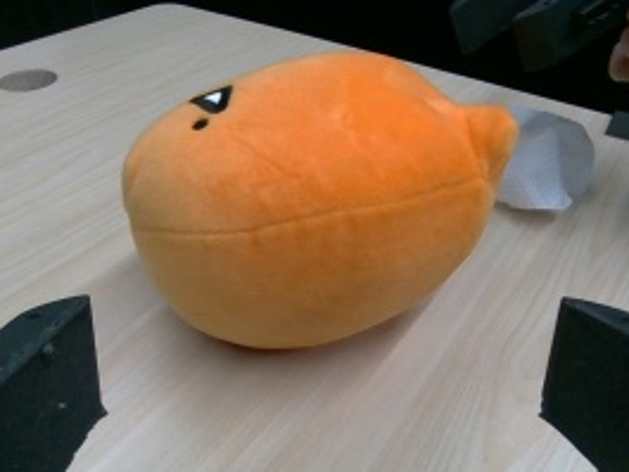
1. Width across the plush toy, please. (in centimetres)
approx. 14.3 centimeters
